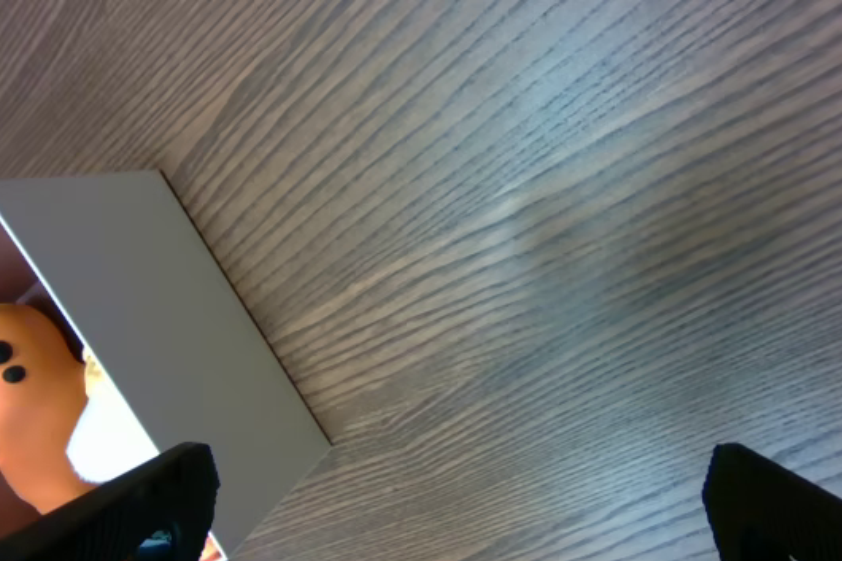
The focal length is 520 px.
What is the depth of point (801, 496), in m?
0.07
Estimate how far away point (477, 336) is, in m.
0.26
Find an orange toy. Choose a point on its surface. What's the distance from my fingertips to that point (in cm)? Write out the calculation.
Where the fingertips would meet: pixel (451, 473), depth: about 9.5 cm
Orange toy: pixel (15, 366), depth: about 29.5 cm
Ahead = object depth - fingertip depth = 29.5 - 9.5 = 20.0 cm
Right of the fingertips: about -25.3 cm
Down from the fingertips: about 1.3 cm
Distance = sqrt(ahead^2 + right^2 + down^2) = sqrt(20.0^2 + (-25.3)^2 + 1.3^2) = 32.3 cm
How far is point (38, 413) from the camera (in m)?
0.30
